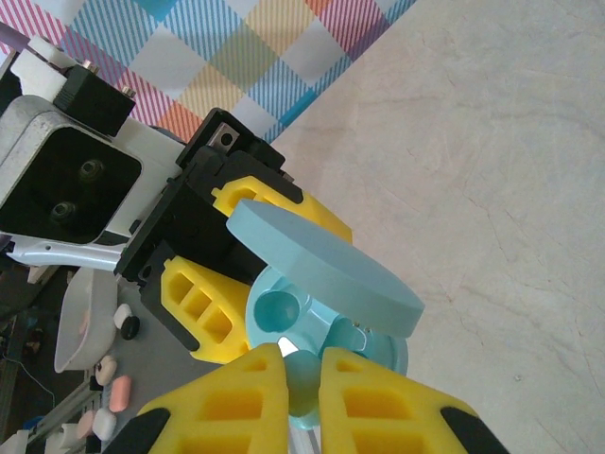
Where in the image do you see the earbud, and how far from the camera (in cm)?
(304, 383), 8.9 cm

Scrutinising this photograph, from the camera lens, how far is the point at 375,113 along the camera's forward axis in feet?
1.79

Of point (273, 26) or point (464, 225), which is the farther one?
point (273, 26)

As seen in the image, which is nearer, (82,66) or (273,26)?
(82,66)

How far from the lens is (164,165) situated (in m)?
0.17

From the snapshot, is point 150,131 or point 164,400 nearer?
point 164,400

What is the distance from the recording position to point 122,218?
0.17m

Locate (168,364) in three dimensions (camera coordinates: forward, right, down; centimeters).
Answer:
(63.2, -22.1, 23.3)

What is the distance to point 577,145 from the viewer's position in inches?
13.98

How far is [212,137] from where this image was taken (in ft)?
0.58

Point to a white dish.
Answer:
(80, 317)

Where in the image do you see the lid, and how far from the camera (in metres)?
(321, 270), 0.081 metres

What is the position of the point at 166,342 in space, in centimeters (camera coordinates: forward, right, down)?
(65.8, -23.4, 20.4)

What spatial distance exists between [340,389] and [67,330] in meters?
0.97

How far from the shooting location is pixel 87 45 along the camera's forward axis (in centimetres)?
53.5

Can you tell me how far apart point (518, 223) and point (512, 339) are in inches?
4.40

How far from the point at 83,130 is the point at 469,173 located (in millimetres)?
397

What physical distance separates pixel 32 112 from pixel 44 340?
3.50 meters

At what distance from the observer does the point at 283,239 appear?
0.283 feet

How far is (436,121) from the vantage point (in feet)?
1.54
